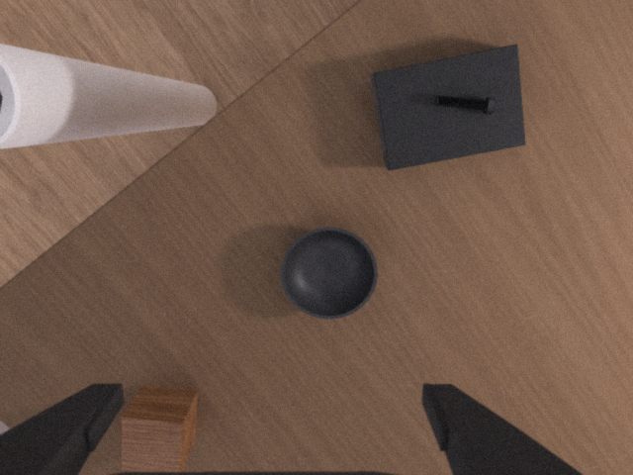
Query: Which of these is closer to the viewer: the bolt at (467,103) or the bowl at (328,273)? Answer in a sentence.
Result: The bolt sits closer.
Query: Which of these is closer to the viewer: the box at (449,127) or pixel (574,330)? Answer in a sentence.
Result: The box at (449,127) sits closer.
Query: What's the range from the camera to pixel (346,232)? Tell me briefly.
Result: 40.5 cm from the camera.
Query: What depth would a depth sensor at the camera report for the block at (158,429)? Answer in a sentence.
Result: I'd estimate 42.2 cm.
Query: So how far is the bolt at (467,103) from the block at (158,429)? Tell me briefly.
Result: Around 37.4 cm.
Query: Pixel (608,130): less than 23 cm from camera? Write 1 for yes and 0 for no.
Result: 0
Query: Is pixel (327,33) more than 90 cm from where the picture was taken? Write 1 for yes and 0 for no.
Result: 0
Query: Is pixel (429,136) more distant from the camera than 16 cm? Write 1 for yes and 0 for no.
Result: 1
